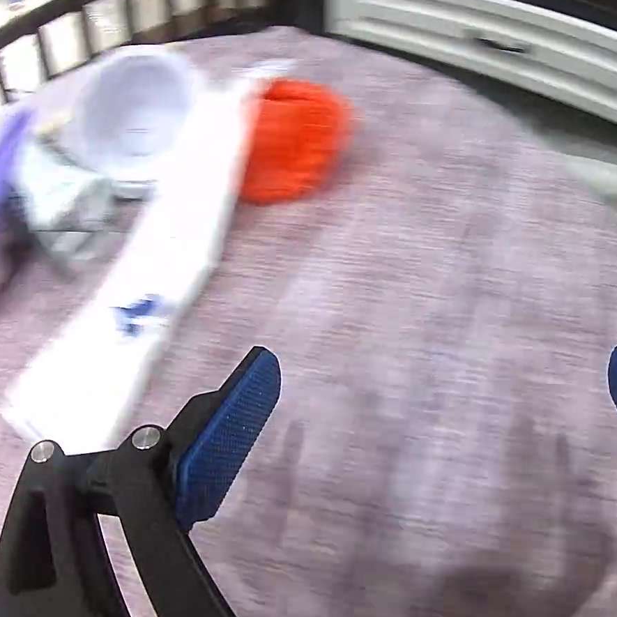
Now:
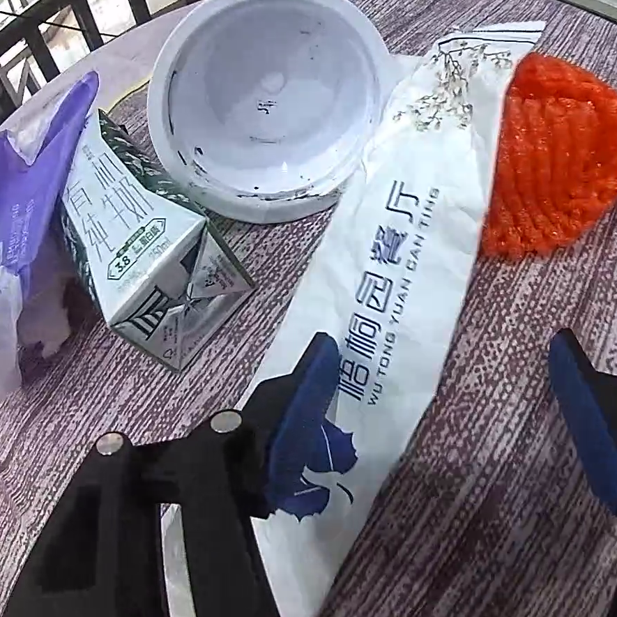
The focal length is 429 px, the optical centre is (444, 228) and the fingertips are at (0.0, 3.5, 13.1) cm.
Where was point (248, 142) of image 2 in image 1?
[129, 154]
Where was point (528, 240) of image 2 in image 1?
[274, 189]
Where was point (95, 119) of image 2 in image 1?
[31, 136]
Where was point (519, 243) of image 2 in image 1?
[269, 192]
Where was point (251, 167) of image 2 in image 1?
[129, 168]
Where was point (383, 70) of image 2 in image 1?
[198, 101]
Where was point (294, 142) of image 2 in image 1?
[158, 154]
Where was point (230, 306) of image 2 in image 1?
[108, 243]
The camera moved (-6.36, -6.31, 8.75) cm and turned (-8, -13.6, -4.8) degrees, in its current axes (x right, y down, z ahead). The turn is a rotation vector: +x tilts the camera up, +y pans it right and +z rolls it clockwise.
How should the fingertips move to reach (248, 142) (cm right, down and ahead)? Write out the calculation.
In image 1: (129, 154)
Lens distortion: too large to triangulate
Depth by eye: about 17.4 cm
Right of the camera: about -8.7 cm
Down from the camera: about -3.8 cm
Offset = (right, down, depth) - fingertips = (-8.7, -3.8, 17.4) - (0.0, 3.5, 13.1) = (-8.7, -7.3, 4.3) cm
Between the fingers? no
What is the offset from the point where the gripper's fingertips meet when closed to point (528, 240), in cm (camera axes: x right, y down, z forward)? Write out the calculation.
In image 1: (274, 189)
Lens distortion: too large to triangulate
Depth by eye: about 14.3 cm
Right of the camera = (x - centre x) * depth / focal length = (528 - 444) * 14.3 / 429 = 2.8 cm
Down from the camera = (y - centre y) * depth / focal length = (240 - 228) * 14.3 / 429 = 0.4 cm
Offset = (right, down, depth) - fingertips = (2.8, 0.4, 14.3) - (0.0, 3.5, 13.1) = (2.8, -3.1, 1.2) cm
Between the fingers? no
